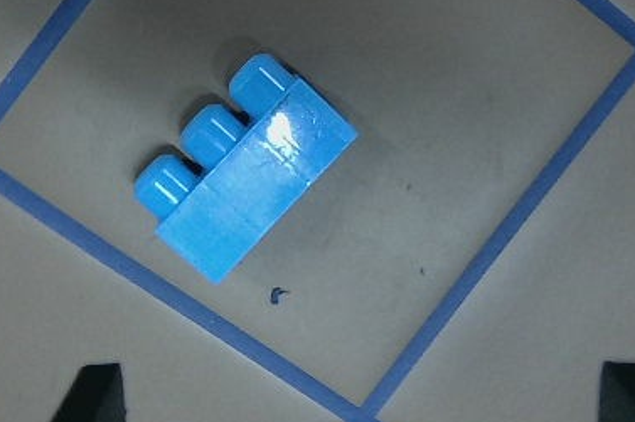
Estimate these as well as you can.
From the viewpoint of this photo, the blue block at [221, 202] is 14 in away.
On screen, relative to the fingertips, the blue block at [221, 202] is higher.
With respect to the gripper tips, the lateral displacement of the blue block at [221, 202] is 2 in left.
